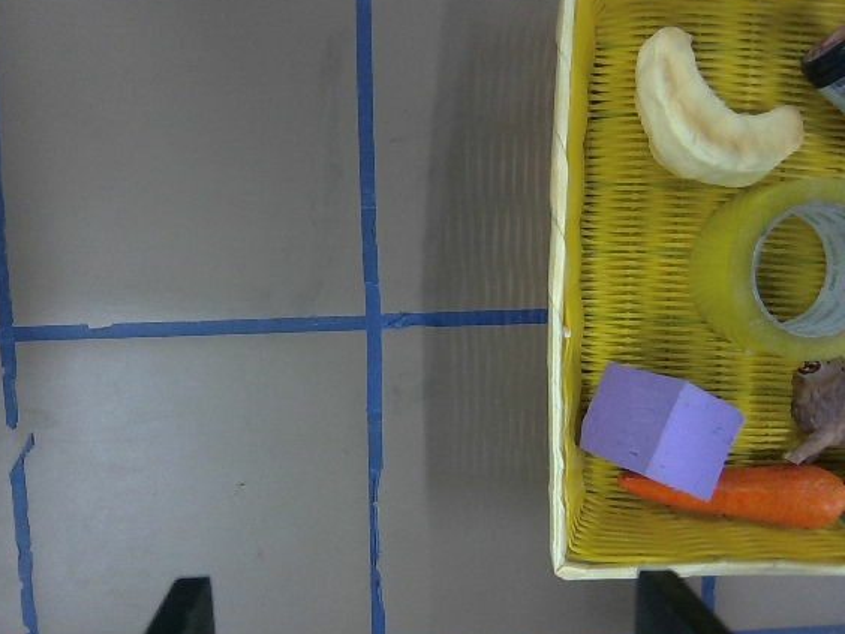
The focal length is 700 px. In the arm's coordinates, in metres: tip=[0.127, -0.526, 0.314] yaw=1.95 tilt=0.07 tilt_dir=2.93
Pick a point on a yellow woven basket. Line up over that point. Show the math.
Yellow woven basket: pixel (627, 221)
Where the gripper would land: (373, 403)
Gap right in the picture: about 0.169 m
Gap up in the picture: about 0.119 m
Picture right, in the arm's axes = (cos(yaw), sin(yaw)) = (cos(1.95), sin(1.95)) = (-0.370, 0.929)
Picture up, in the arm's axes = (-sin(yaw), cos(yaw)) = (-0.929, -0.370)
Move = gap right * picture right + gap up * picture up = 0.169 * (-0.370, 0.929) + 0.119 * (-0.929, -0.370) = (-0.173, 0.113) m
Goal = tip + move = (0.127, -0.526) + (-0.173, 0.113) = (-0.046, -0.413) m
Distance to move = sqrt((-0.173)^2 + 0.113^2) = 0.207 m
Lined up already (within 0.02 m)? 0.207 >= 0.02, so no
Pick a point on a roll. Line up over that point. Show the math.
Roll: pixel (727, 254)
Where the gripper would land: (373, 403)
Gap right in the picture: about 0.215 m
Gap up in the picture: about 0.093 m
Picture right, in the arm's axes = (cos(yaw), sin(yaw)) = (cos(1.95), sin(1.95)) = (-0.370, 0.929)
Picture up, in the arm's axes = (-sin(yaw), cos(yaw)) = (-0.929, -0.370)
Move = gap right * picture right + gap up * picture up = 0.215 * (-0.370, 0.929) + 0.093 * (-0.929, -0.370) = (-0.166, 0.165) m
Goal = tip + move = (0.127, -0.526) + (-0.166, 0.165) = (-0.039, -0.361) m
Distance to move = sqrt((-0.166)^2 + 0.165^2) = 0.234 m
Lined up already (within 0.02 m)? 0.234 >= 0.02, so no
